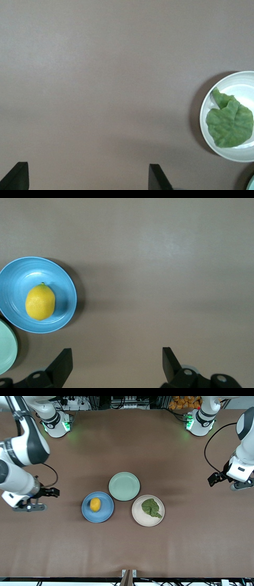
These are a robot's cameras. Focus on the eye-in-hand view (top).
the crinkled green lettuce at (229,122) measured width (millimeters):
105
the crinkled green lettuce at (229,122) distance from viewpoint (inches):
17.4
